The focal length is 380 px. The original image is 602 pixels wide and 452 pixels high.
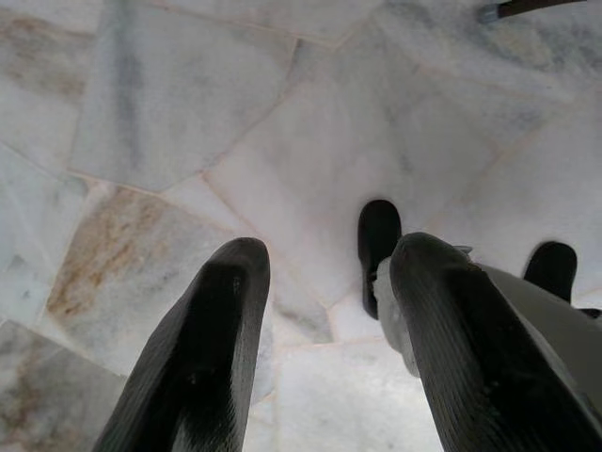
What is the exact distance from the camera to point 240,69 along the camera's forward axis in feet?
2.139

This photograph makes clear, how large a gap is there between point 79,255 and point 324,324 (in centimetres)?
46.7

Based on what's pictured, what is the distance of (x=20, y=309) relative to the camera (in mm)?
714

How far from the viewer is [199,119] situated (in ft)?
2.178

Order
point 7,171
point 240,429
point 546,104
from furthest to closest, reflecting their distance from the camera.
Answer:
point 7,171, point 546,104, point 240,429

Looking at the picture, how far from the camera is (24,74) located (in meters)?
0.687

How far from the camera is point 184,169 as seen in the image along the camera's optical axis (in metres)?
0.673

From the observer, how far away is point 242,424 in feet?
0.238

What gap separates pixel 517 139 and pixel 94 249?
76.4 centimetres

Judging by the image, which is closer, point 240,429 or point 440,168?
point 240,429

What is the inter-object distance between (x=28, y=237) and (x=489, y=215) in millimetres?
827

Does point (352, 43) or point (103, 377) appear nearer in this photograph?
point (352, 43)

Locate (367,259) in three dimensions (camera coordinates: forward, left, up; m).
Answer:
(0.633, -0.104, -0.057)

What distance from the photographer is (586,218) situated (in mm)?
628

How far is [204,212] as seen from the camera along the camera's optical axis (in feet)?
2.216

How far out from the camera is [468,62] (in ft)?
2.059

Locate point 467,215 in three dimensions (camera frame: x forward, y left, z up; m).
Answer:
(0.640, -0.272, 0.016)

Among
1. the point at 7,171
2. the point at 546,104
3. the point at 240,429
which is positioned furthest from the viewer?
the point at 7,171

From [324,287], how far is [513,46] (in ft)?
1.664

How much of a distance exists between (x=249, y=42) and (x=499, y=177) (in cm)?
47.6

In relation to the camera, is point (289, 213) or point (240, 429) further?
point (289, 213)

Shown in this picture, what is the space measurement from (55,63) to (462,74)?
0.711 metres

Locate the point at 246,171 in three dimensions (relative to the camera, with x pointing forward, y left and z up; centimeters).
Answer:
(66.4, 10.0, 9.2)
